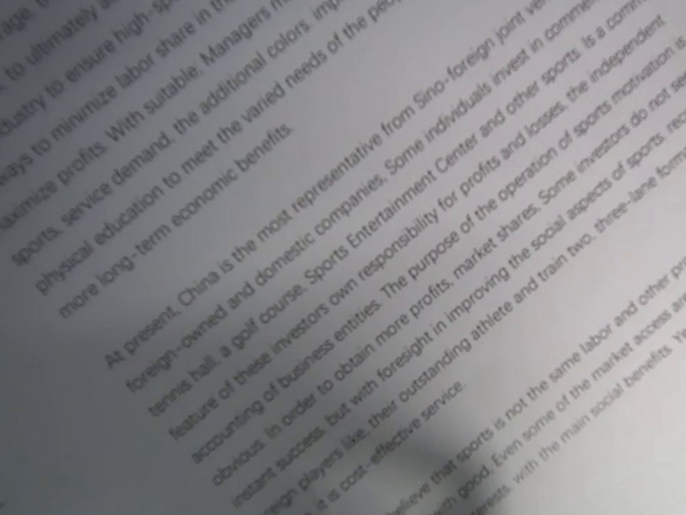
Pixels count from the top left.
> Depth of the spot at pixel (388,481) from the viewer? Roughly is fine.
0.10 meters or so.
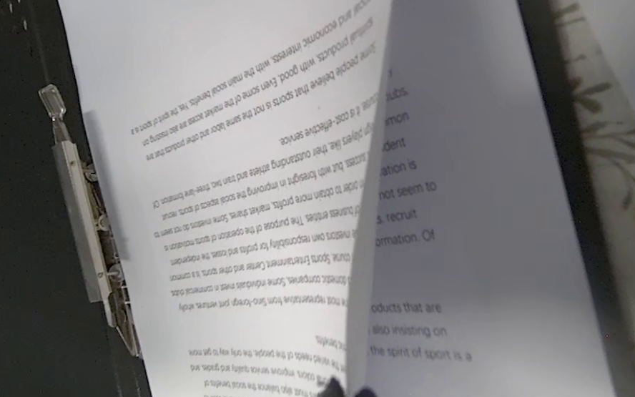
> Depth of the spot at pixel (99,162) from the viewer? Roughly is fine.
0.25 meters or so.
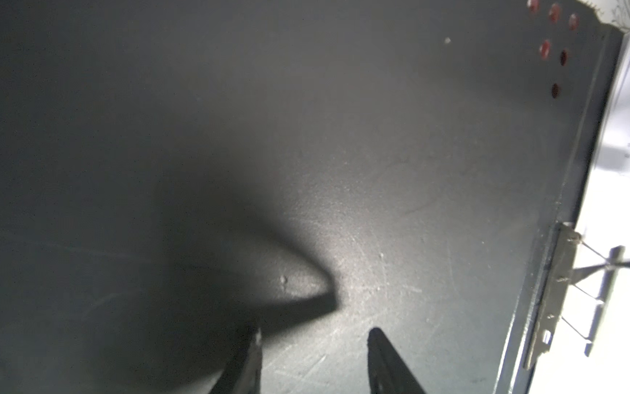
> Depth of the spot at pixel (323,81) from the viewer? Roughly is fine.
0.09 meters or so.
